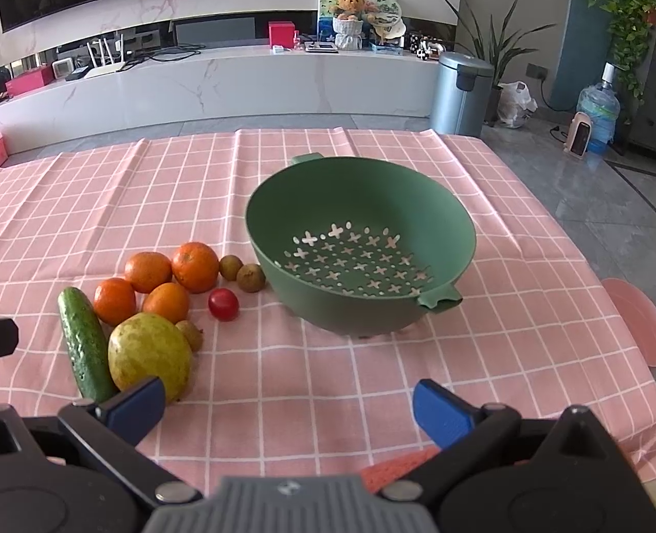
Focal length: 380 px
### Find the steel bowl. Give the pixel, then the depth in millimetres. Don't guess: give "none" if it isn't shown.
none

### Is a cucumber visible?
yes

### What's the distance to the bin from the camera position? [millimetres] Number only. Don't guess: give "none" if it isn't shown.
1419

